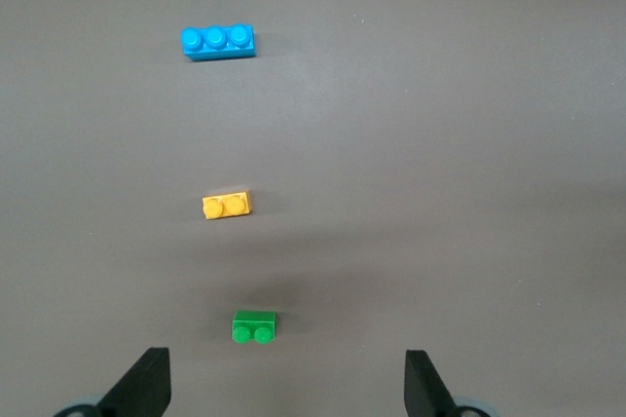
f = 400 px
| sideways and up-down TCP shift to the yellow block (mm; use signs: + is right and up) | -103, 33 |
| fingers to the yellow block forward along the tool axis (mm) | 401 |
